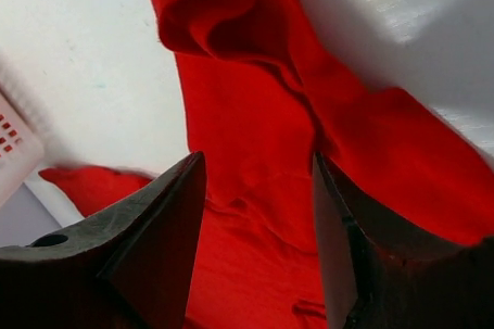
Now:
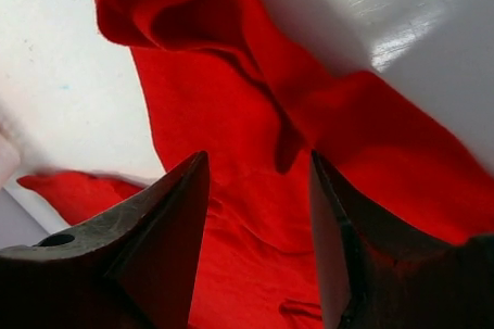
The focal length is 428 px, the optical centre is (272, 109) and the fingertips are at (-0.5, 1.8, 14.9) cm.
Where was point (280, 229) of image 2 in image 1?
[303, 230]
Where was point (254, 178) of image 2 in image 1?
[283, 180]
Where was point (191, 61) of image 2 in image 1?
[232, 69]
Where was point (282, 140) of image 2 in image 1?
[315, 146]
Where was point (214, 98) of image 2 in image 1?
[253, 103]
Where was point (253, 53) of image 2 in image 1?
[296, 67]
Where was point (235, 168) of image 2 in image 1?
[264, 171]
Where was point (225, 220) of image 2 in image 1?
[248, 220]
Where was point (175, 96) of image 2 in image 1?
[213, 100]
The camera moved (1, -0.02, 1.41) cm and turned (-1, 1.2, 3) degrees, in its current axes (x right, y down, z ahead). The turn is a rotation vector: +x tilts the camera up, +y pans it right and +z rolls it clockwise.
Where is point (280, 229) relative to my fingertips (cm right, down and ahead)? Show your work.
Match in image 1: (303, 230)
Lens distortion: small
Without the rotation = (303, 230) rotated by (1, -1.2, -3) degrees = (300, 220)
Disparity in x = 300 - 280 = 20 px
Pixels from centre = 300 - 272 = 28 px
Depth = (focal length * move right - pixels from centre * move ahead) / disparity = (428 * 1 - 28 * 1.41) / 20 = (428 - 39.48) / 20 = 388.52 / 20 = 19.4 cm
Right of the camera = (x - centre x) * depth / focal length = (280 - 272) * 19.4 / 428 = 0.4 cm
Down from the camera = (y - centre y) * depth / focal length = (229 - 109) * 19.4 / 428 = 5.4 cm
From the fingertips = (right, down, depth) - fingertips = (0.4, 5.4, 19.4) - (-0.5, 1.8, 14.9) = (0.9, 3.6, 4.5) cm
Between the fingers? no
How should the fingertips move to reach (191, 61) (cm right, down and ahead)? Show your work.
Match in image 1: (232, 69)
Lens distortion: small
Without the rotation = (232, 69) rotated by (1, -1.2, -3) degrees = (221, 64)
Disparity in x = 221 - 191 = 30 px
Pixels from centre = 221 - 272 = -51 px
Depth = (focal length * move right - pixels from centre * move ahead) / disparity = (428 * 1 - (-51) * 1.41) / 30 = (428 - (-71.91)) / 30 = 499.91 / 30 = 16.7 cm
Right of the camera = (x - centre x) * depth / focal length = (191 - 272) * 16.7 / 428 = -3.2 cm
Down from the camera = (y - centre y) * depth / focal length = (61 - 109) * 16.7 / 428 = -1.9 cm
From the fingertips = (right, down, depth) - fingertips = (-3.2, -1.9, 16.7) - (-0.5, 1.8, 14.9) = (-2.7, -3.7, 1.8) cm
Between the fingers? no
